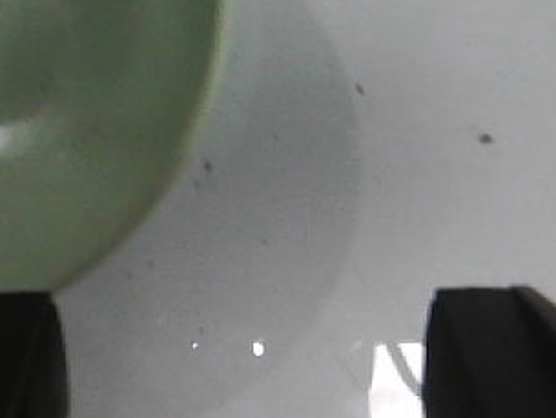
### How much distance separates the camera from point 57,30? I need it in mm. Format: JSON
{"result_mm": 232}

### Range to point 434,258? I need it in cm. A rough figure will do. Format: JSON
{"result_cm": 24}

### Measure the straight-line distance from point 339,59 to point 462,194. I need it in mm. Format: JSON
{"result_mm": 47}

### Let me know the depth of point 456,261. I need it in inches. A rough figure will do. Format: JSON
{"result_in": 9}

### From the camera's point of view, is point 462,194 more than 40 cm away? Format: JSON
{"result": false}

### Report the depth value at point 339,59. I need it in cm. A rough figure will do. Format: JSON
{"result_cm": 23}

